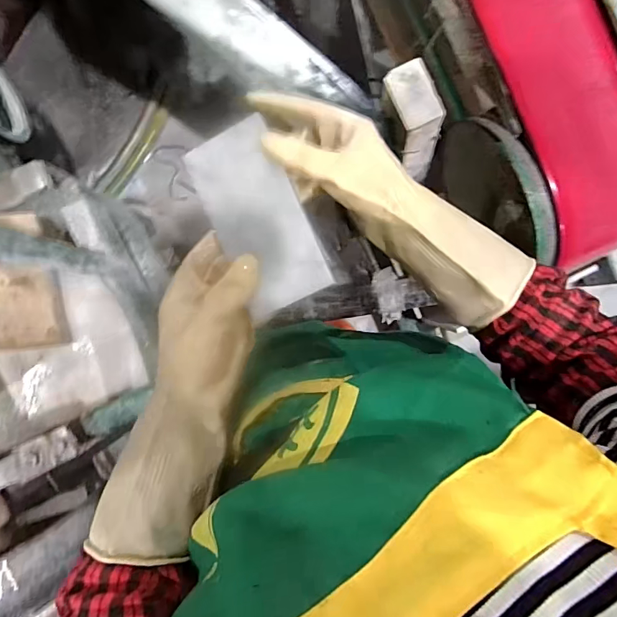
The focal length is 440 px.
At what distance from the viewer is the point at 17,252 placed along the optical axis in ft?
1.96

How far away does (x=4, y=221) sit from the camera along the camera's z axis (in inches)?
29.54

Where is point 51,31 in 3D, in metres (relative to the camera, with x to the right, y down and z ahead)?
(-0.718, -0.779, 1.293)

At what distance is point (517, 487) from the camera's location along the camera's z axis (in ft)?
0.63

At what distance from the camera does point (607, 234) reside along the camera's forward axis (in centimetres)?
55.3

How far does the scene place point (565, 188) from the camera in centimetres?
51.2

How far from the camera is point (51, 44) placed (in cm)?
130.2

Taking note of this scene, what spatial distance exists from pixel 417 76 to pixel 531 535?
20.47 inches

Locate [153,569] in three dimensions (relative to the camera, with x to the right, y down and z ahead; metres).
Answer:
(-0.106, 0.181, 0.313)

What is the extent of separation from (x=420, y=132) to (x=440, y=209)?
0.23 meters

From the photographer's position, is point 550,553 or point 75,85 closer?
point 550,553

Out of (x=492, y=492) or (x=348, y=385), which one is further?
(x=348, y=385)

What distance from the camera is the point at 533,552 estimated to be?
0.582 ft

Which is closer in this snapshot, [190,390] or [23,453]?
[190,390]

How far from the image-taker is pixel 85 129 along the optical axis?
4.154ft

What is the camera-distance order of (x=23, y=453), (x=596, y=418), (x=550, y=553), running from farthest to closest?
(x=23, y=453) → (x=596, y=418) → (x=550, y=553)

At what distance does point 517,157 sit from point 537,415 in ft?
1.39

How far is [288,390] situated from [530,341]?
7.89 inches

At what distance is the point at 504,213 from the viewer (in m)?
0.75

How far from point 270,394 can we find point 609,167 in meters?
0.48

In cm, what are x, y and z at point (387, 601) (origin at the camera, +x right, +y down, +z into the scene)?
(3.5, 12.9, 19.1)

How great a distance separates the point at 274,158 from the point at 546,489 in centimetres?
28.5

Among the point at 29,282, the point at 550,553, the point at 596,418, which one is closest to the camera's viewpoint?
the point at 550,553
